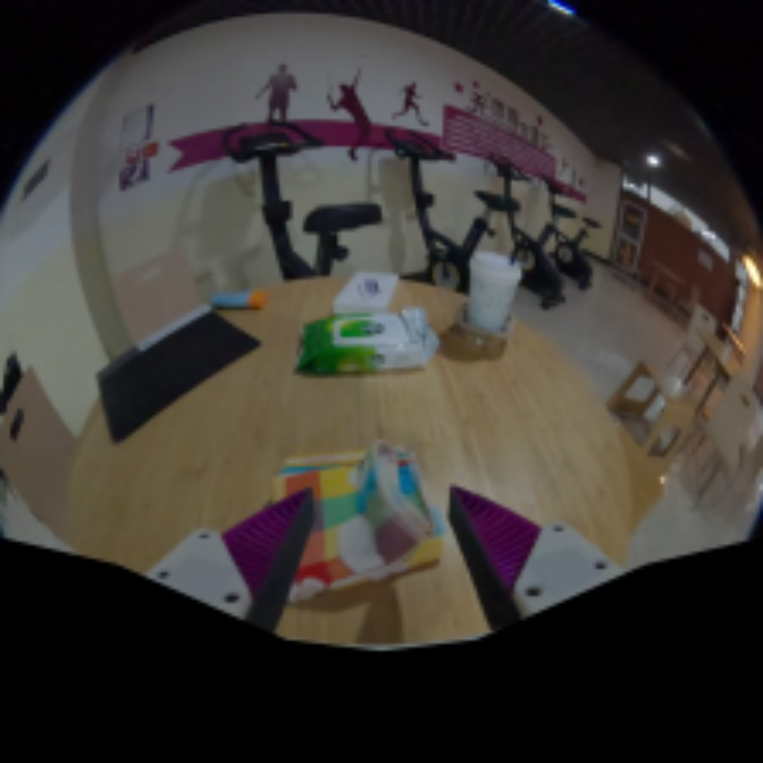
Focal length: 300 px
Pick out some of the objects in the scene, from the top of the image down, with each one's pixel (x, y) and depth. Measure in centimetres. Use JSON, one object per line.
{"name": "black exercise bike", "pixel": [325, 223], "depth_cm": 91.5}
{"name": "black exercise bike", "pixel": [567, 253], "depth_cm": 351.5}
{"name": "black exercise bike", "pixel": [447, 267], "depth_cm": 195.5}
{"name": "black exercise bike", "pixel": [539, 274], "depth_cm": 269.4}
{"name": "white plastic cup", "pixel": [495, 281], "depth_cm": 43.4}
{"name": "orange and blue tube", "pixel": [246, 298], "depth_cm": 60.1}
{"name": "green wet wipes pack", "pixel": [393, 338], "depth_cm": 44.2}
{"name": "black folder", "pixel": [134, 390], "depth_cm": 37.9}

